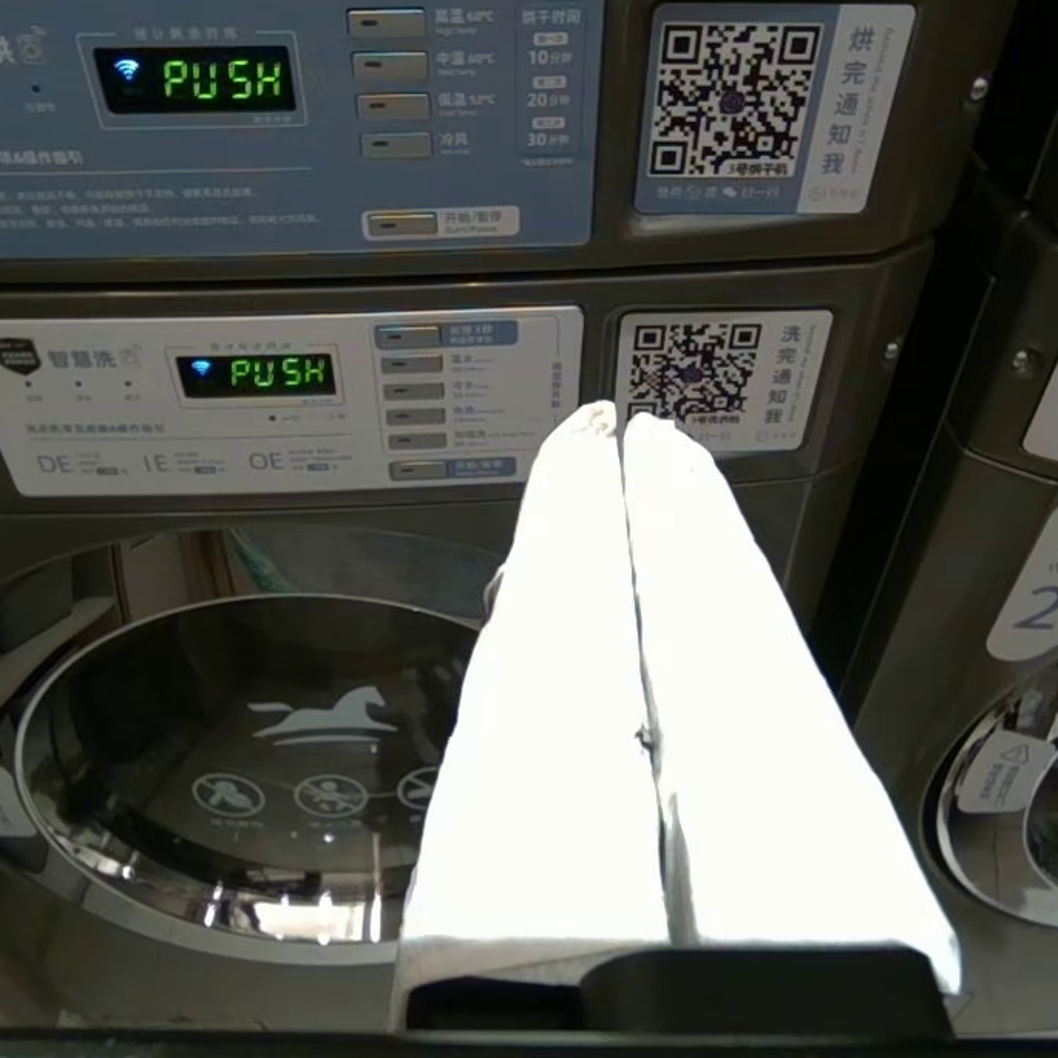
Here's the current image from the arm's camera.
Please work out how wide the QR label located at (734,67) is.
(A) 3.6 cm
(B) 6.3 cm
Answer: B
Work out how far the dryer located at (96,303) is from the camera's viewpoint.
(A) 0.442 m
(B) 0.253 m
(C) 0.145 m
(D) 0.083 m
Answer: A
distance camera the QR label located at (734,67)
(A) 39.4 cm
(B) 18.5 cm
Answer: A
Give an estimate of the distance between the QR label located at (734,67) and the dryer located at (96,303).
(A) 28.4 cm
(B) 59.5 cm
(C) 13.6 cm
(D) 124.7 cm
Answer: A
